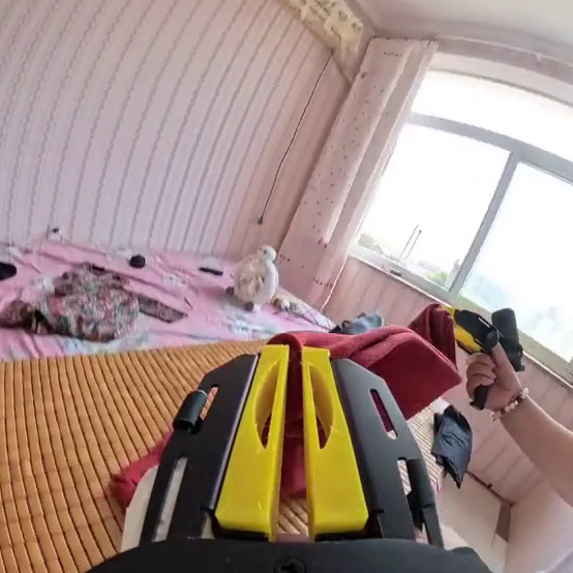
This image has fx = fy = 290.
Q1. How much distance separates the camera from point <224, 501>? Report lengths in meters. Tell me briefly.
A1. The distance from the camera to point <224, 501> is 0.056 m.

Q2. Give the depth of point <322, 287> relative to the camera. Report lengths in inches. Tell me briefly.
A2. The range from the camera to point <322, 287> is 92.7 in.

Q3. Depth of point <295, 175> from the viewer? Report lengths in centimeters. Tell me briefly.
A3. From where the picture was taken, point <295, 175> is about 253.8 cm away.

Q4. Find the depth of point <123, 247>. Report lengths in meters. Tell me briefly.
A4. Seen from the camera, point <123, 247> lies at a depth of 1.749 m.

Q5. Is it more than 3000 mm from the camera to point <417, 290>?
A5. nope

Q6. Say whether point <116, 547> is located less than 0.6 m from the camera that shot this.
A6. yep

